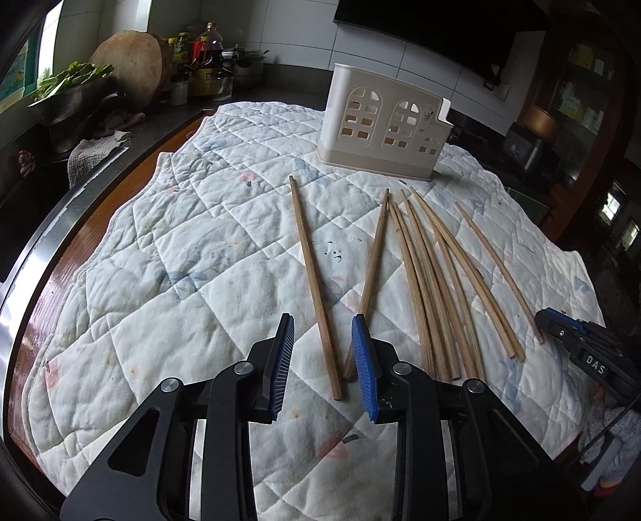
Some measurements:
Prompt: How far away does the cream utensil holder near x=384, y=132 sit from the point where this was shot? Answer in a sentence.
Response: It's roughly 29.5 centimetres from the lens.

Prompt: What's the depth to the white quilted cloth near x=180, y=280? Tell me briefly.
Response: 15.9 centimetres from the camera.

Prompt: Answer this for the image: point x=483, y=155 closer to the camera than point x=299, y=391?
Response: No

